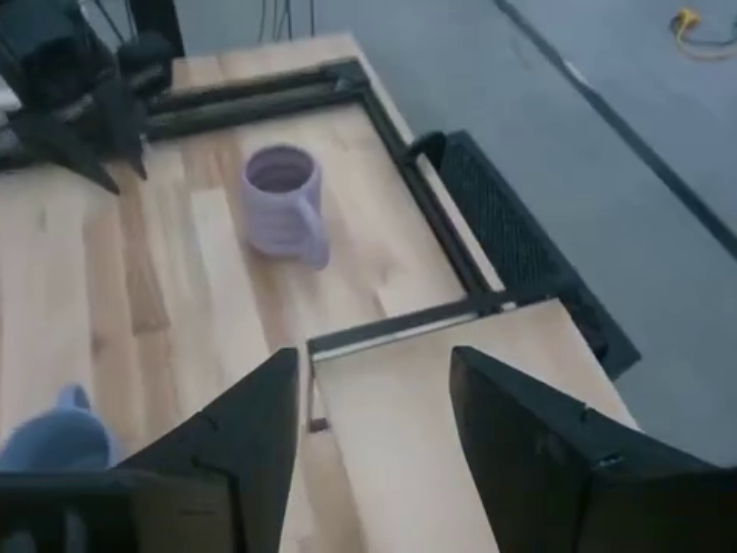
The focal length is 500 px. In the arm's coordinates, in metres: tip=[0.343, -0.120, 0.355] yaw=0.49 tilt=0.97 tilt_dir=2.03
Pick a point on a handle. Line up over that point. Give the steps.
Handle: at (317, 243)
Spot straight below the gripper: below the picture
Error right in the picture ~ -0.010 m
Error up in the picture ~ 0.265 m
Picture right, in the arm's axes = (cos(yaw), sin(yaw)) = (cos(0.49), sin(0.49)) = (0.882, 0.471)
Picture up, in the arm's axes = (-sin(yaw), cos(yaw)) = (-0.471, 0.882)
Move = error right * picture right + error up * picture up = -0.010 * (0.882, 0.471) + 0.265 * (-0.471, 0.882) = (-0.134, 0.229) m
New position = tip + move = (0.343, -0.120) + (-0.134, 0.229) = (0.209, 0.109) m
Distance to move = sqrt((-0.134)**2 + 0.229**2) = 0.265 m
Already lined up (within 0.02 m)? 0.265 >= 0.02, so no
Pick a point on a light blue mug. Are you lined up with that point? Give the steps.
Light blue mug: at (65, 440)
Spot straight below the gripper: below the picture
Error right in the picture ~ -0.209 m
Error up in the picture ~ 0.073 m
Picture right, in the arm's axes = (cos(yaw), sin(yaw)) = (cos(0.49), sin(0.49)) = (0.882, 0.471)
Picture up, in the arm's axes = (-sin(yaw), cos(yaw)) = (-0.471, 0.882)
Move = error right * picture right + error up * picture up = -0.209 * (0.882, 0.471) + 0.073 * (-0.471, 0.882) = (-0.219, -0.034) m
New position = tip + move = (0.343, -0.120) + (-0.219, -0.034) = (0.124, -0.154) m
Distance to move = sqrt((-0.219)**2 + (-0.034)**2) = 0.222 m
Lined up (within 0.02 m)? 0.222 >= 0.02, so no
